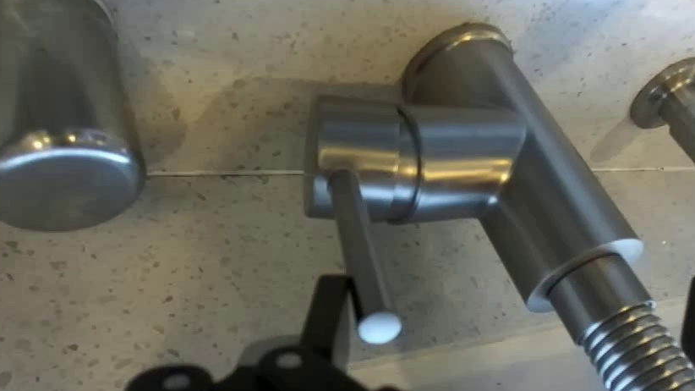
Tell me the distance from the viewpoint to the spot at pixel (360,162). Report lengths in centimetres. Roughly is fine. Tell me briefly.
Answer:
Looks like 20 centimetres.
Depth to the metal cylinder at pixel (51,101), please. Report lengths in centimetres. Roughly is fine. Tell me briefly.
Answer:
17 centimetres, roughly.
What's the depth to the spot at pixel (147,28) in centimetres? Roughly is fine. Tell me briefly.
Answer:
22 centimetres from the camera.
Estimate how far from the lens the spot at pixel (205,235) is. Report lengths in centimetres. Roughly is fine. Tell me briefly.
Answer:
26 centimetres or so.
